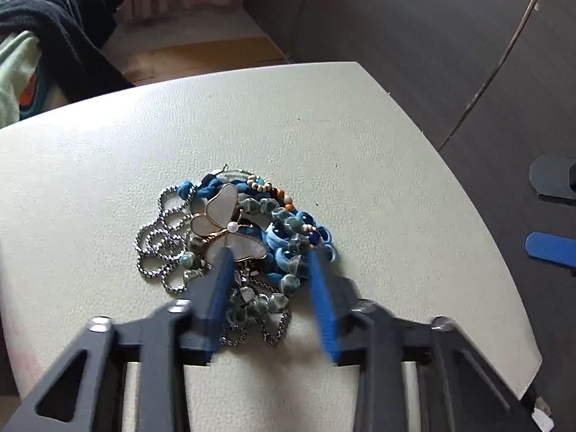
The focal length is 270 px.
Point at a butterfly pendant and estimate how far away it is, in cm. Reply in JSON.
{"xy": [215, 225], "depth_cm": 12.7}
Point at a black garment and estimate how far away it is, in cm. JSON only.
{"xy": [69, 27], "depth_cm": 42.1}
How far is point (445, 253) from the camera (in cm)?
15.1
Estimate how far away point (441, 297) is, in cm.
13.3
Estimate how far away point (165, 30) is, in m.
1.141
